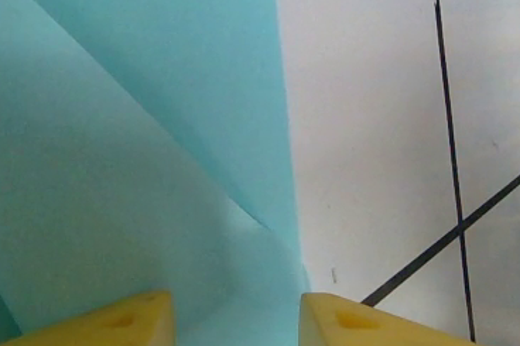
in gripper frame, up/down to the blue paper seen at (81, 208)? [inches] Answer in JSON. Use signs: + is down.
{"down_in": -0.9}
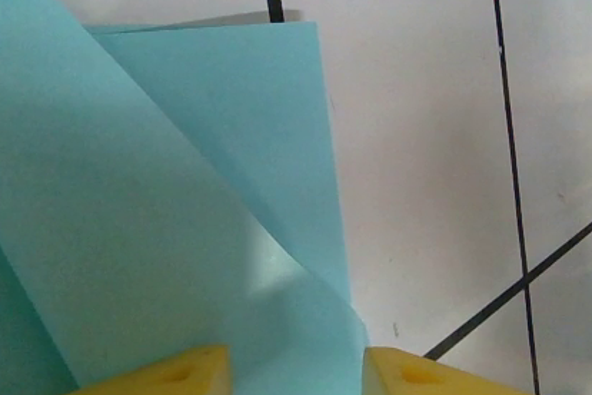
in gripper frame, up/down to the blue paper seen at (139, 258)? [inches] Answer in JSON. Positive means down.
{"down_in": -0.9}
